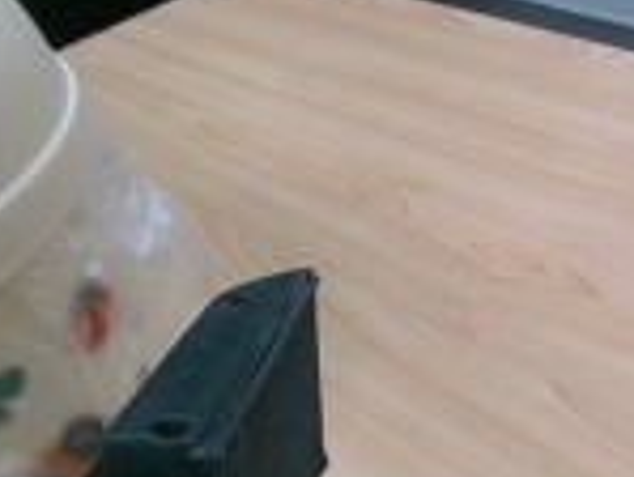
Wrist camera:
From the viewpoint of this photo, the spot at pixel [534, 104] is 0.467 m away.
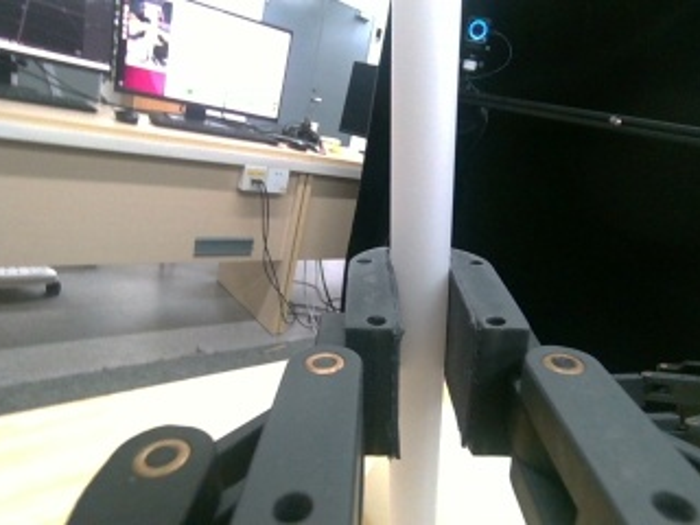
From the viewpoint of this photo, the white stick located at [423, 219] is 0.095 m away.
